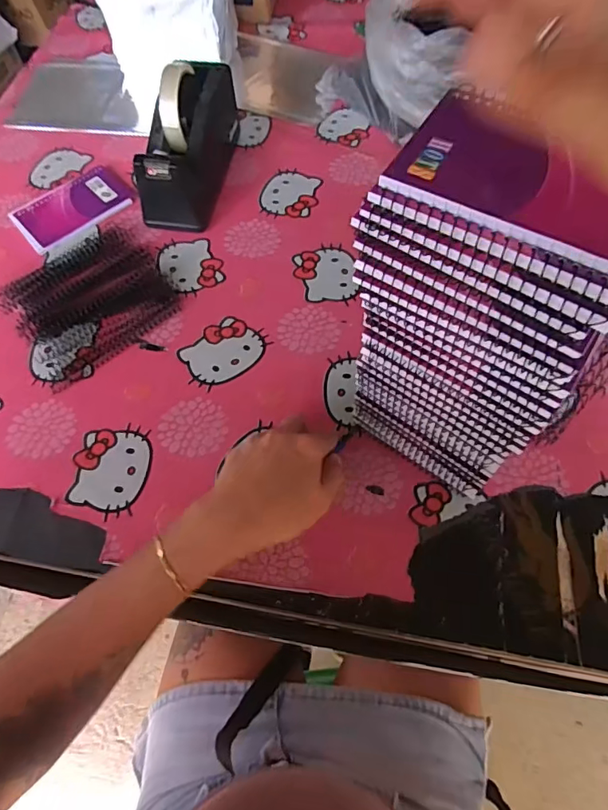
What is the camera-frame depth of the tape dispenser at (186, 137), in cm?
58.7
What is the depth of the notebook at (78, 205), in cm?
61.5
